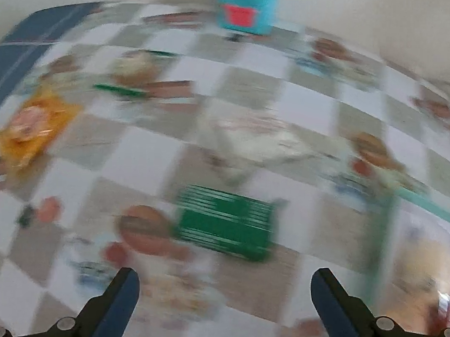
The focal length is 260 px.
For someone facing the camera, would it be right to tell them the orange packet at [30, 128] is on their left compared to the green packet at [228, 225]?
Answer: no
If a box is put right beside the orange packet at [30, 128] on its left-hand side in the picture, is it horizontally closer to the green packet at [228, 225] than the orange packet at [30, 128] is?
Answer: no
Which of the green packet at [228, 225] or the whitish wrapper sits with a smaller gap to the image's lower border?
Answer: the green packet
